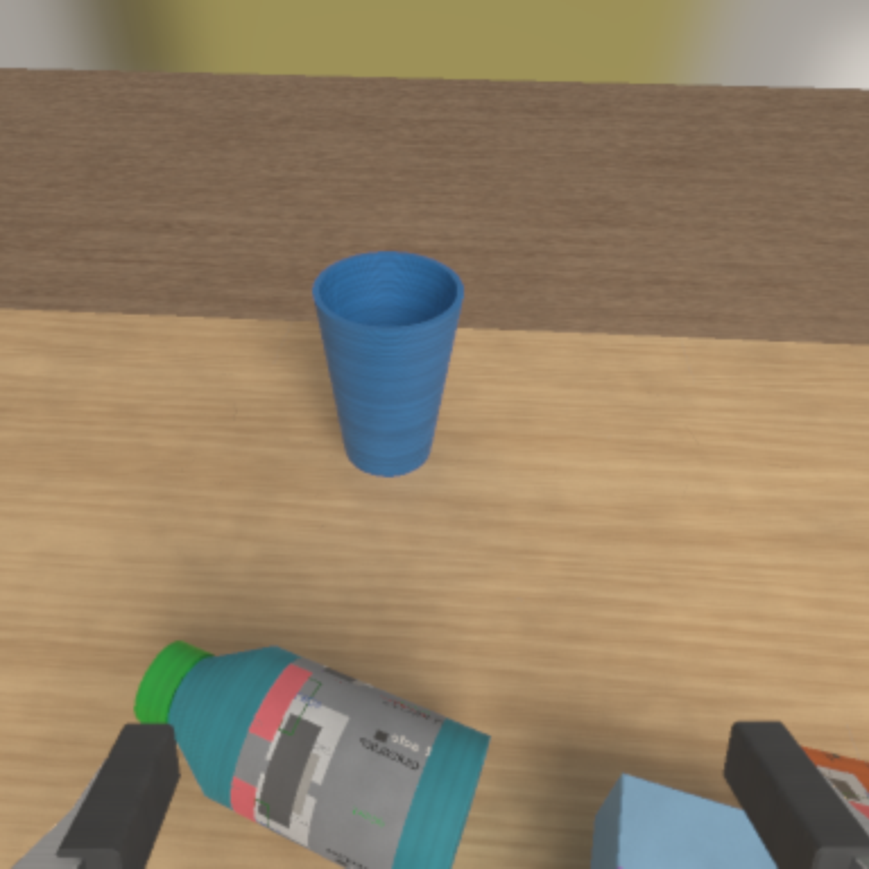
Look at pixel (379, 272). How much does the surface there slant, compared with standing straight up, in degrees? 6°.
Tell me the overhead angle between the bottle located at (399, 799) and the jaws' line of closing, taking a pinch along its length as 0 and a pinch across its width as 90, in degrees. 23°.
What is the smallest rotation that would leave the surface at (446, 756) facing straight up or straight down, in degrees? 14°.
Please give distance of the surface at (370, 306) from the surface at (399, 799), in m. 0.226 meters.
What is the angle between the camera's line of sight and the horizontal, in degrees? 43°.
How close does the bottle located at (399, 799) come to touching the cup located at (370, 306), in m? 0.118 meters.
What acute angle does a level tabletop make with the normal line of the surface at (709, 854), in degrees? 90°.
